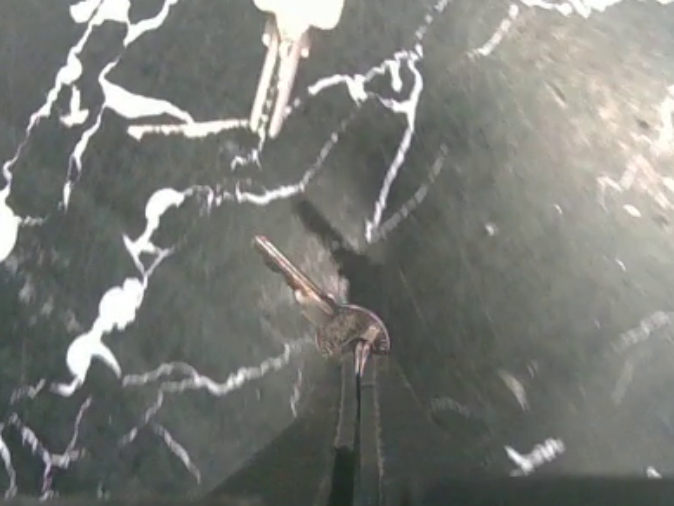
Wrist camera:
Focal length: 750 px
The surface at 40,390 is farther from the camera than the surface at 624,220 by 1.2 in.
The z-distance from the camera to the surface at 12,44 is 6.7 in.
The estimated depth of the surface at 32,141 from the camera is 6.9 in.
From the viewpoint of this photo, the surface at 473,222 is 6.3 in away.
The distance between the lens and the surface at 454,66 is 6.1 in.
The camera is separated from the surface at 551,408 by 6.5 in.
